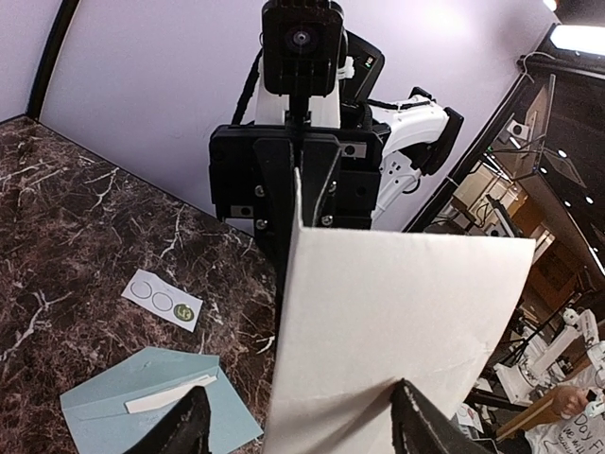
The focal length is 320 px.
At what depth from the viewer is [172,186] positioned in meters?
0.738

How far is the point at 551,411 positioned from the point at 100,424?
48.90 inches

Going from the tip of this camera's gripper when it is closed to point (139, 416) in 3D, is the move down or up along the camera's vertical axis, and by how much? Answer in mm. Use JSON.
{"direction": "down", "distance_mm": 151}

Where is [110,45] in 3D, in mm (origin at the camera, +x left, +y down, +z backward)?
(416, -411, -571)

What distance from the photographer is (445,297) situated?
0.081 metres

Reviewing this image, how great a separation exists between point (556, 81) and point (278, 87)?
2.262ft

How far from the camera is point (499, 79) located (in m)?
0.618

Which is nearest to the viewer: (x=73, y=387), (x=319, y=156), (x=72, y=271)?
(x=319, y=156)

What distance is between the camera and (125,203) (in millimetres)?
556

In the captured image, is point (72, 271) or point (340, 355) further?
point (72, 271)

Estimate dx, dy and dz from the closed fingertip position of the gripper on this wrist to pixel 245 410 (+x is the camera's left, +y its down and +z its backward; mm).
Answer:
(66, 180, -277)

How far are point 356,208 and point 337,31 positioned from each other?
0.349 ft

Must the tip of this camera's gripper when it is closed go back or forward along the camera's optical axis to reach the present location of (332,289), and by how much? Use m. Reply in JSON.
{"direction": "back", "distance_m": 0.018}

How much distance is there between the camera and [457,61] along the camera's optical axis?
604mm

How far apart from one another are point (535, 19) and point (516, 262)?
0.874 m

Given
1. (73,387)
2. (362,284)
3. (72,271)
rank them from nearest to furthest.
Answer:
(362,284)
(73,387)
(72,271)

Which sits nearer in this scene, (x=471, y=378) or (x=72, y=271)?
(x=471, y=378)

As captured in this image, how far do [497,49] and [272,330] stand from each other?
78.9cm

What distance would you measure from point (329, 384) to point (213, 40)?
2.256ft

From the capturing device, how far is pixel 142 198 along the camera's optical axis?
602 mm

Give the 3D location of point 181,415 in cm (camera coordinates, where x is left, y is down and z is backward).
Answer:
(2.9, 4.8, -7.1)

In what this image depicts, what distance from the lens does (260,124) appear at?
188 millimetres

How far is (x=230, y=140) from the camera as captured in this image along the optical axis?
0.171m

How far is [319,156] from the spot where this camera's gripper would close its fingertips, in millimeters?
111

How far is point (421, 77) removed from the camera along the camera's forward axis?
2.052 feet

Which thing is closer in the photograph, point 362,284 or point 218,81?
point 362,284

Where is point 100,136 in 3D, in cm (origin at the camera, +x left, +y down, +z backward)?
(47.0, -22.2, -67.0)
